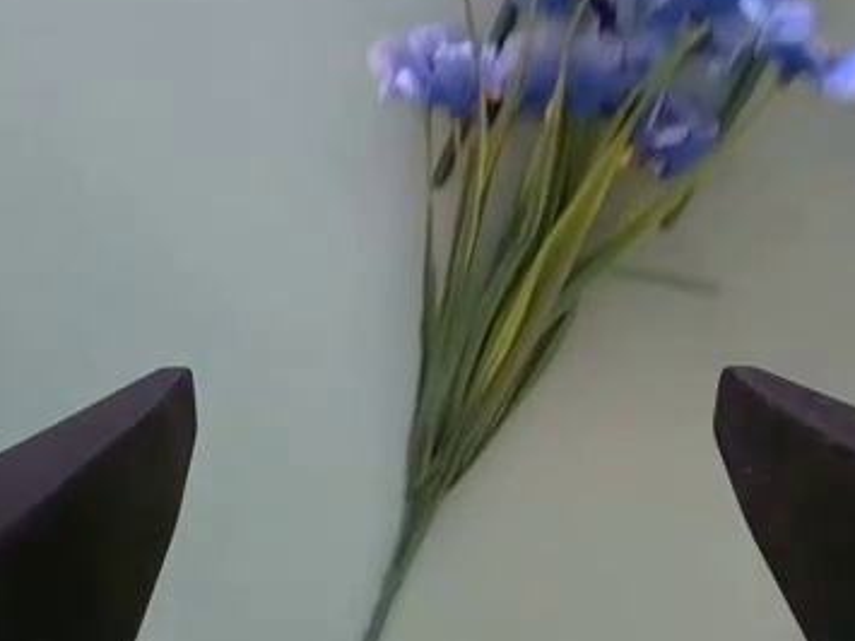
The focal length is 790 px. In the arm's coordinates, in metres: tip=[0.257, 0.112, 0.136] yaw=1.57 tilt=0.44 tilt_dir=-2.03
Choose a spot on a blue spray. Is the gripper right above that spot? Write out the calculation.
Blue spray: pixel (600, 27)
Going straight down, the gripper lands at: (612, 273)
Offset right in the picture ~ -0.003 m
Offset up in the picture ~ 0.065 m
Picture right, in the arm's axes = (cos(yaw), sin(yaw)) = (cos(1.57), sin(1.57)) = (0.001, 1.000)
Picture up, in the arm's axes = (-sin(yaw), cos(yaw)) = (-1.000, 0.001)
Move = offset right * picture right + offset up * picture up = -0.003 * (0.001, 1.000) + 0.065 * (-1.000, 0.001) = (-0.065, -0.003) m
Target = tip + move = (0.257, 0.112) + (-0.065, -0.003) = (0.192, 0.109) m
Length of the move = sqrt((-0.065)**2 + (-0.003)**2) = 0.065 m
Lined up (within 0.02 m)? 0.065 >= 0.02, so no
